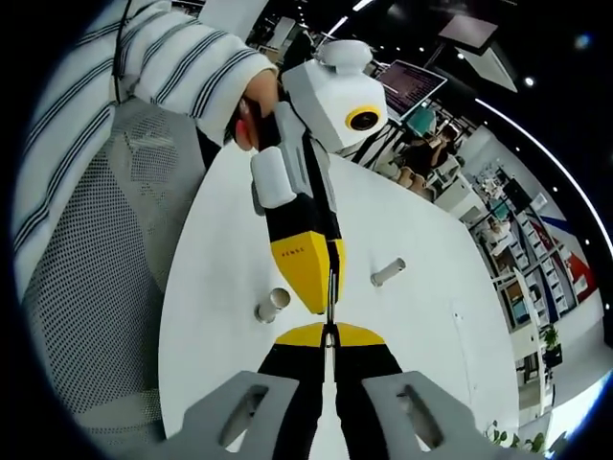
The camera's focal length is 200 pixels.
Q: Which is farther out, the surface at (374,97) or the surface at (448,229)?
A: the surface at (448,229)
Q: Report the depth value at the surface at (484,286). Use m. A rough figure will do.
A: about 0.63 m
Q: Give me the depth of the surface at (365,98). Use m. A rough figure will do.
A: about 0.11 m
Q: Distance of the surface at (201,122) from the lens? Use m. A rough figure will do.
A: about 0.12 m
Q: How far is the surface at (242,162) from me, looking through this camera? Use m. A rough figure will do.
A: about 0.36 m
